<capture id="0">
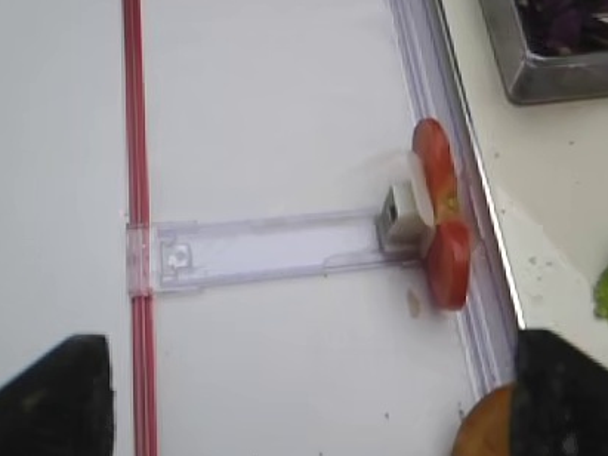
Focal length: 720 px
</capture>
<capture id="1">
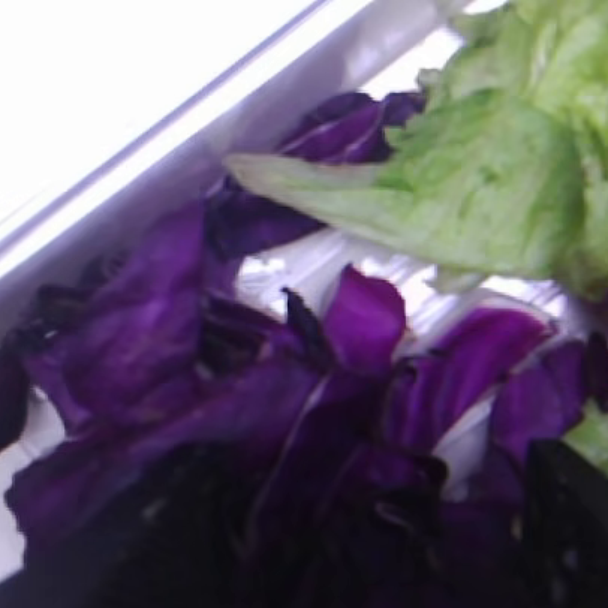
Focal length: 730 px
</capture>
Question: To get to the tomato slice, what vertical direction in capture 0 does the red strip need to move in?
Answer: up

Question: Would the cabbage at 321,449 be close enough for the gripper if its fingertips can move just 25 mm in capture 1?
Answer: yes

